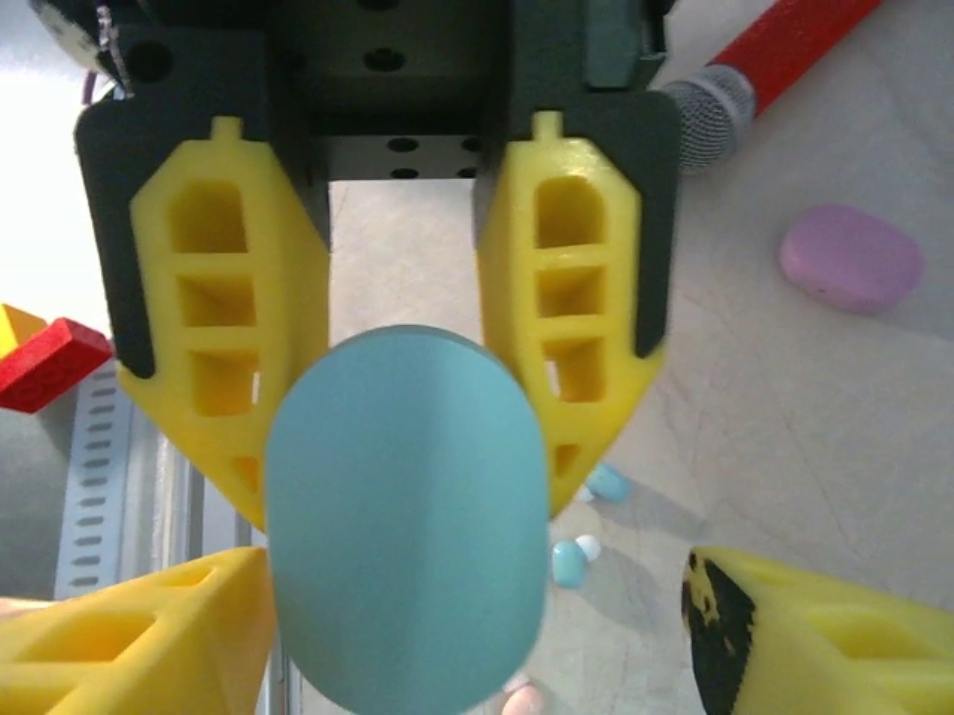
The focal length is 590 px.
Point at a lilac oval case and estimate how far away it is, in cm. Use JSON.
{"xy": [845, 256], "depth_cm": 27.1}
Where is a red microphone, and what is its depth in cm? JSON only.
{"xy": [720, 100], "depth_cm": 28.0}
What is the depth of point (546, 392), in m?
0.092
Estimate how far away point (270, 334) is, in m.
0.086
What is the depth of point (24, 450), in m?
0.360
